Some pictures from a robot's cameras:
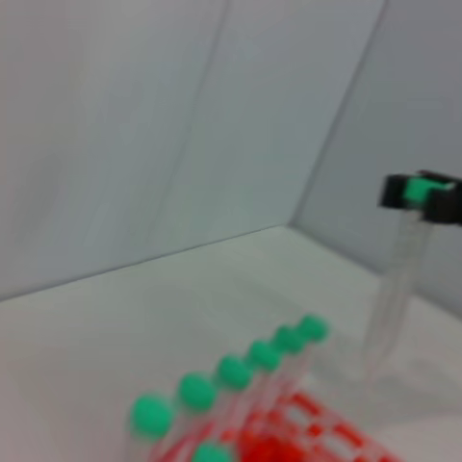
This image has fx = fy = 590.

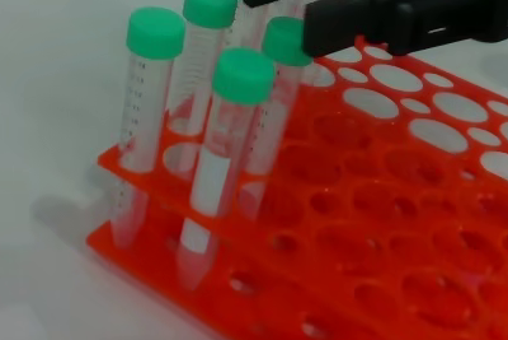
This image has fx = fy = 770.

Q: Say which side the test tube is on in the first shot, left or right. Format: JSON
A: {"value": "left"}
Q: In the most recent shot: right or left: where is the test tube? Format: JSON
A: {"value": "left"}
